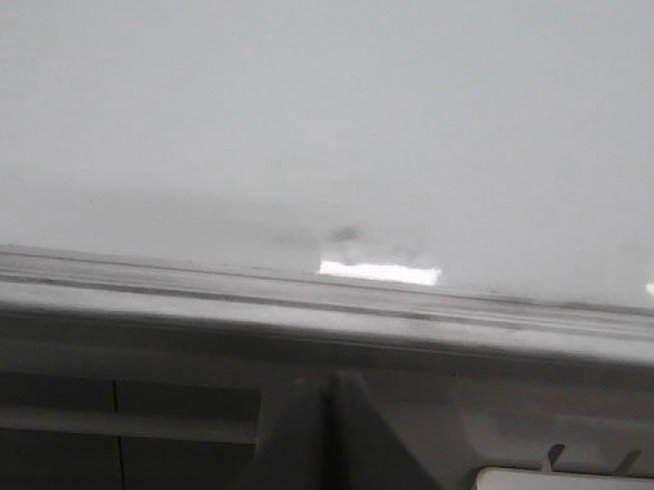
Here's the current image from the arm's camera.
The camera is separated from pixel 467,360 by 209 millimeters.
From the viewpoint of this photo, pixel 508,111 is 208 millimeters away.
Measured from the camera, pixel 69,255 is 198 millimeters away.
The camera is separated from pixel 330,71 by 204 millimeters.
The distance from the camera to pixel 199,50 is 200 millimeters.
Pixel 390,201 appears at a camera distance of 204 millimeters.
